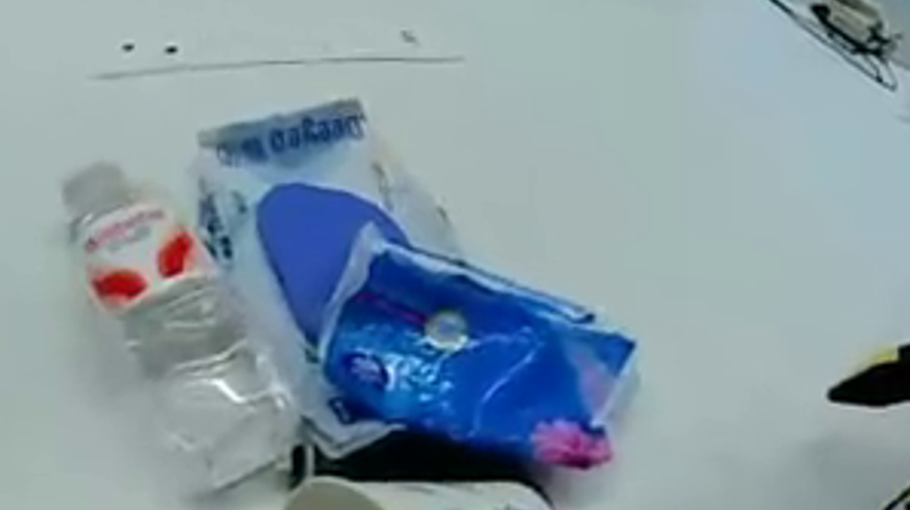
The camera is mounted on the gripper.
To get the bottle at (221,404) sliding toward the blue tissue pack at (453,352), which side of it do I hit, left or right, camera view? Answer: left
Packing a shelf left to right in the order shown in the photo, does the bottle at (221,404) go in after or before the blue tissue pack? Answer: before
